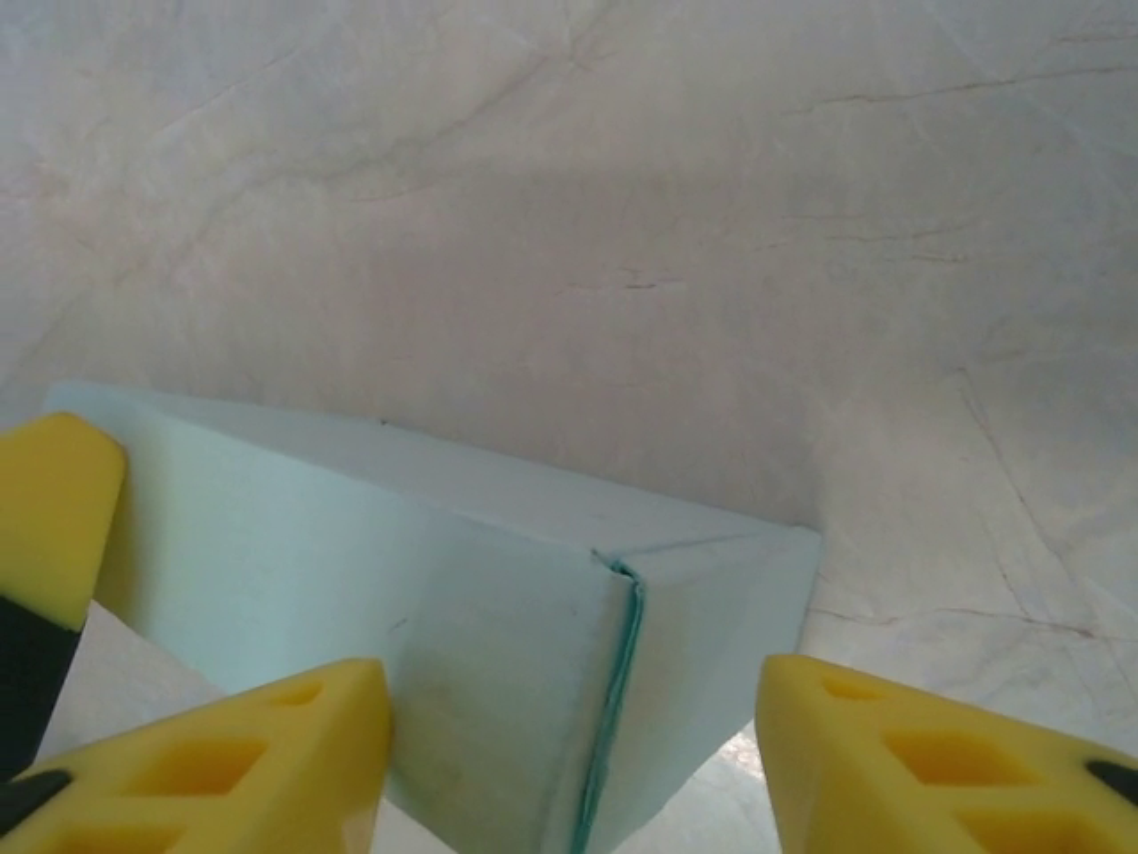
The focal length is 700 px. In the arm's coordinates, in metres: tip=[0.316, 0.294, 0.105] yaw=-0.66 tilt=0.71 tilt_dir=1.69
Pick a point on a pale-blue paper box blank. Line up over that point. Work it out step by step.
Pale-blue paper box blank: pixel (571, 630)
Spot straight below the gripper: (572, 692)
Error right in the image ≈ 0.006 m
Error up in the image ≈ 0.011 m
Image right, in the arm's axes = (cos(yaw), sin(yaw)) = (cos(-0.66), sin(-0.66)) = (0.790, -0.613)
Image up, in the arm's axes = (-sin(yaw), cos(yaw)) = (0.613, 0.790)
Move = error right × image right + error up × image up = 0.006 × (0.790, -0.613) + 0.011 × (0.613, 0.790) = (0.011, 0.005) m
Target = tip + move = (0.316, 0.294) + (0.011, 0.005) = (0.327, 0.299) m
Distance to move = √(0.011² + 0.005²) = 0.012 m
Already lined up (within 0.02 m)? 0.012 < 0.02, so yes
